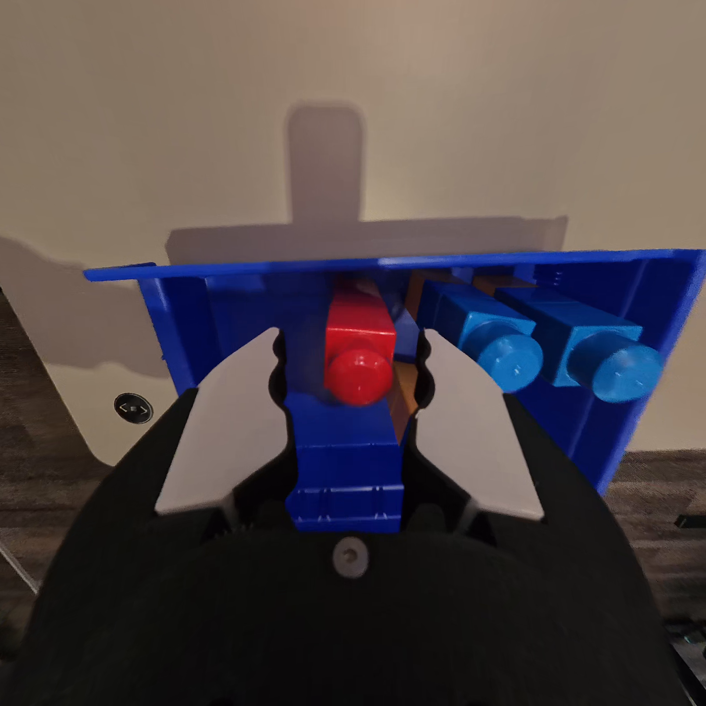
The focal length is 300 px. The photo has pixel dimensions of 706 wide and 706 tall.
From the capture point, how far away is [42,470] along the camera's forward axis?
1.304m

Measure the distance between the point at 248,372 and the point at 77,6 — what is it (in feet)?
0.795

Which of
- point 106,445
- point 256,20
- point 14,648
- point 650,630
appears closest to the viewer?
point 650,630

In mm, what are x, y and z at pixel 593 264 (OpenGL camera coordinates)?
(149, 54, -183)

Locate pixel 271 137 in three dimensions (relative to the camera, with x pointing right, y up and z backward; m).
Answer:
(-0.053, 0.141, -0.193)

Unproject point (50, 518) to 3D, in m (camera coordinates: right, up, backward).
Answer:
(-1.465, -0.802, -1.433)

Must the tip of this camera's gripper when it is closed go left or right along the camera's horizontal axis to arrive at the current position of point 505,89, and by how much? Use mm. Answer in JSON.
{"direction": "right", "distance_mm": 95}

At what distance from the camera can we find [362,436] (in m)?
0.301

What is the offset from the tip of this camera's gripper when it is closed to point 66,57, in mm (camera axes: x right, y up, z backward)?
(-169, 165, -31)

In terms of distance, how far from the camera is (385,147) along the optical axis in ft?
0.644

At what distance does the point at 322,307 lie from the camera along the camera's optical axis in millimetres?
242

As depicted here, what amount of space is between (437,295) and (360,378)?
0.080m

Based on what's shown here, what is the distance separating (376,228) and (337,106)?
0.076m

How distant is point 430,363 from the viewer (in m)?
0.103

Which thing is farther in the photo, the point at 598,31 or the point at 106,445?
the point at 106,445

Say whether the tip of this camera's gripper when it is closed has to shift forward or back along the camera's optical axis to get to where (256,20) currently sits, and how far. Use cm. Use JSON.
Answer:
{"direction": "forward", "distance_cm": 2.5}

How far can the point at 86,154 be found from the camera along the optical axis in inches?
7.69

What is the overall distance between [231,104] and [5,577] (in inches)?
106.22

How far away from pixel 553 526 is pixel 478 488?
0.014 meters

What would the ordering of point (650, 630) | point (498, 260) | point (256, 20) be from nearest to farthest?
point (650, 630)
point (498, 260)
point (256, 20)

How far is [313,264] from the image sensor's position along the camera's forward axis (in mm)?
128

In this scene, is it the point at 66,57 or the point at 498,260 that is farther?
the point at 66,57

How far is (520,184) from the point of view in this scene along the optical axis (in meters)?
0.207

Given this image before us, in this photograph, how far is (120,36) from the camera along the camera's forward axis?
0.561 ft

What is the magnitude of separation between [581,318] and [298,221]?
0.184 m

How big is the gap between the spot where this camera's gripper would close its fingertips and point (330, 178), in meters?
0.127

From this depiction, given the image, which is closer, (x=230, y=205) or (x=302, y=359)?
(x=230, y=205)
